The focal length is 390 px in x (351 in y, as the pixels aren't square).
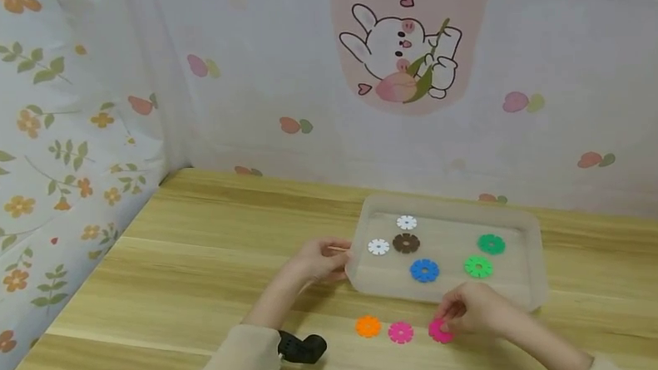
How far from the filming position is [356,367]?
1.454ft

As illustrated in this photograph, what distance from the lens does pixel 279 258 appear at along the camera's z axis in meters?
0.588

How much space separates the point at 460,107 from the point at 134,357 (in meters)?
0.541

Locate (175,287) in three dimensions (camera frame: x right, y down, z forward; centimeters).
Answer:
(-21.1, 15.9, 56.1)

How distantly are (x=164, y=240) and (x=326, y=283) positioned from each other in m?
0.261

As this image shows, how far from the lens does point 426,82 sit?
0.513m

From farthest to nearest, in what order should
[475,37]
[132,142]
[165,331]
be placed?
[132,142]
[165,331]
[475,37]

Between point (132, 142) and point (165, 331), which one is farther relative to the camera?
point (132, 142)

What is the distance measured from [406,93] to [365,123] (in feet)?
0.262

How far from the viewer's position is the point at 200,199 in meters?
0.687

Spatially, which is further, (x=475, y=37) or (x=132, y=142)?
(x=132, y=142)

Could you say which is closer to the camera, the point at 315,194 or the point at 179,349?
the point at 179,349

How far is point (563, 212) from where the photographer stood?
62.4 centimetres

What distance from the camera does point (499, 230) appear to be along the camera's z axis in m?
0.585

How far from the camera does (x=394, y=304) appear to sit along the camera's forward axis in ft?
1.655

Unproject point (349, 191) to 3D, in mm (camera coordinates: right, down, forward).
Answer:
(37, 13, 687)

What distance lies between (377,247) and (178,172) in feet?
1.299

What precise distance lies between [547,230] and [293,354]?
0.461 metres

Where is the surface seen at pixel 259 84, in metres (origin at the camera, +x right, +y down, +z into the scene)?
(-0.092, -0.151, 0.581)

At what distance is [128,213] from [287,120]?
12.11 inches

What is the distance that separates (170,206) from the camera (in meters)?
0.672

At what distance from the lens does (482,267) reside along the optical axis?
0.532 meters

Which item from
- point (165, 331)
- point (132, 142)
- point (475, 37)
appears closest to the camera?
point (475, 37)
